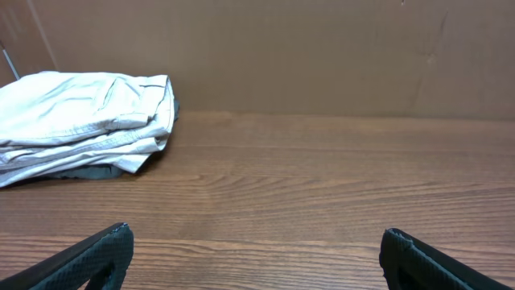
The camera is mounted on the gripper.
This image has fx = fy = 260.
* **end effector tip to the cloth at [90, 118] distance (cm):** 39.0
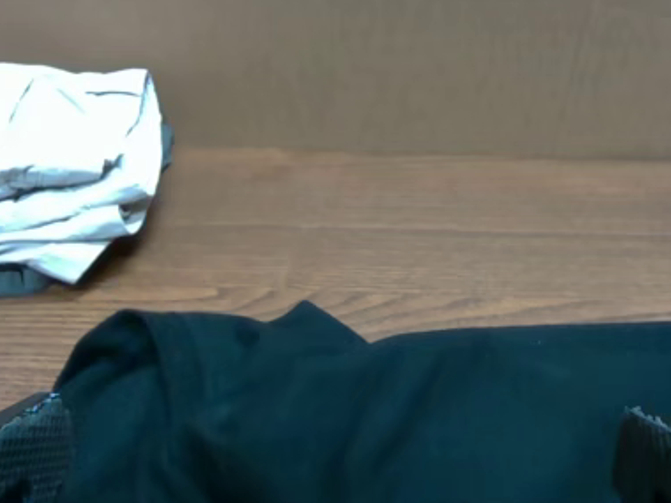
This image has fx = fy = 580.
* **end effector tip to the dark fabric at [267, 427] distance (cm):** 15.8
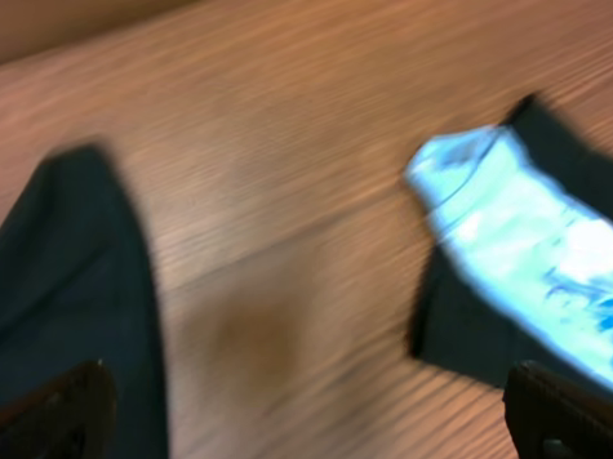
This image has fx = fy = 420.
* **end effector tip to the black garment at [44, 307] distance (cm):** 21.5
